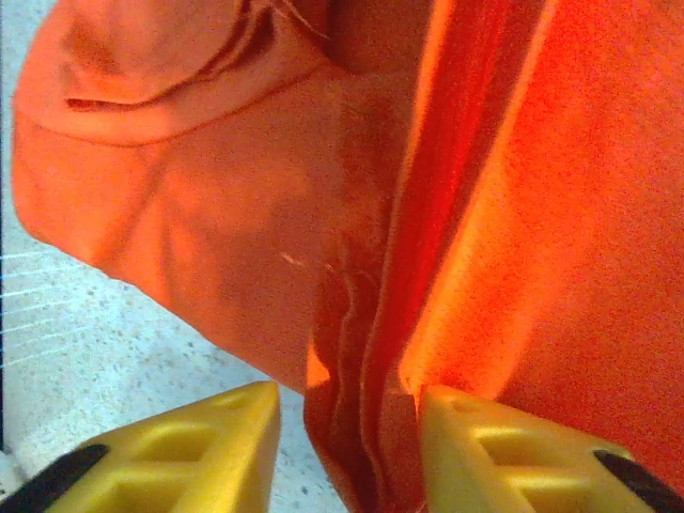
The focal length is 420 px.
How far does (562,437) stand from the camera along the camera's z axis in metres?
0.068

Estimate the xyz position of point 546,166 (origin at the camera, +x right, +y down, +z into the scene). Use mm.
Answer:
(45, -20, 90)

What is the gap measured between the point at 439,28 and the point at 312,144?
0.158 ft

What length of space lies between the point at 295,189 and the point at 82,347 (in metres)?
0.207

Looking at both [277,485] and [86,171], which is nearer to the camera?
[277,485]

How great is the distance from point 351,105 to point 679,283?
0.286 ft

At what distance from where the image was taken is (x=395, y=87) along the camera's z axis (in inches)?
4.33

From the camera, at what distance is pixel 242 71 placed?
13.6 cm

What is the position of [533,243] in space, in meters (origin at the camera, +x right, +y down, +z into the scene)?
(0.043, -0.003, 0.093)

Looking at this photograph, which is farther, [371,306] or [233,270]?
[233,270]

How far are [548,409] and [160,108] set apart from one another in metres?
0.163

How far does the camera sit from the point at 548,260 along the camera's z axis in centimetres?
9.2

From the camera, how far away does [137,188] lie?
17.9 cm

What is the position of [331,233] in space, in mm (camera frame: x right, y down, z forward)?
(-3, -7, 124)

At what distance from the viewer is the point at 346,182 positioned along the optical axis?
0.120 metres

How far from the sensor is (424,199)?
10.3cm

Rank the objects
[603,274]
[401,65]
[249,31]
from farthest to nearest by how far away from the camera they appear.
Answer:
[249,31]
[401,65]
[603,274]

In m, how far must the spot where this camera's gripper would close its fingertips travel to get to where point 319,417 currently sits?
0.030

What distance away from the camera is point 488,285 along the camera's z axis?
0.098 m

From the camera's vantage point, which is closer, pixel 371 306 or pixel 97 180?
pixel 371 306

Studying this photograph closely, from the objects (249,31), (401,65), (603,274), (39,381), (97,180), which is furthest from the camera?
(39,381)

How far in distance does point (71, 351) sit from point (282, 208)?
21.8 cm

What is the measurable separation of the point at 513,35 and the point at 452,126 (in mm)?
22

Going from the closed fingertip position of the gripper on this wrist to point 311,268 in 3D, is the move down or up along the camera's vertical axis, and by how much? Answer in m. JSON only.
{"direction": "up", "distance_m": 0.030}

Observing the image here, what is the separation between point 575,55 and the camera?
8.4cm

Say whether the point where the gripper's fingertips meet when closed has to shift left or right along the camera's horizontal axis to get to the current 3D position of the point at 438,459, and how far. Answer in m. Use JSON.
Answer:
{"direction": "right", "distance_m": 0.018}

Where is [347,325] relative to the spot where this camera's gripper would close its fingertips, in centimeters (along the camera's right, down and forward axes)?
(0.0, -1.4, 2.6)
